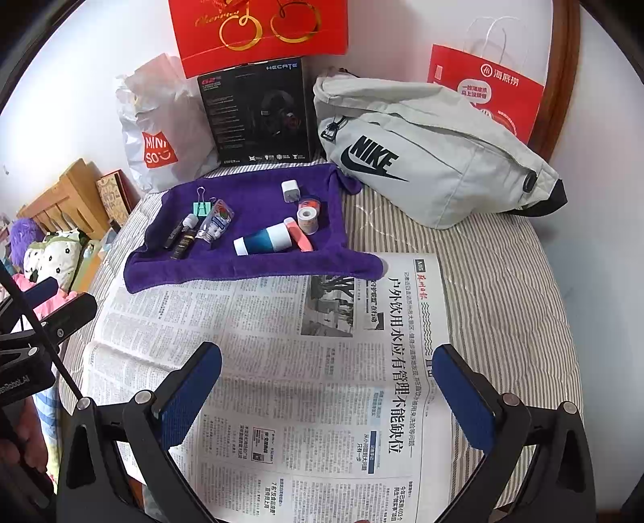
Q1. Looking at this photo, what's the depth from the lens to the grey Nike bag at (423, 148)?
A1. 29.3cm

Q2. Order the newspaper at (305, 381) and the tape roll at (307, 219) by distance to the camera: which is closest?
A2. the newspaper

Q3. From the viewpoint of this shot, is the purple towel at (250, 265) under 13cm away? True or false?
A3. false

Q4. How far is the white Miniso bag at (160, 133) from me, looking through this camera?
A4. 33.1cm

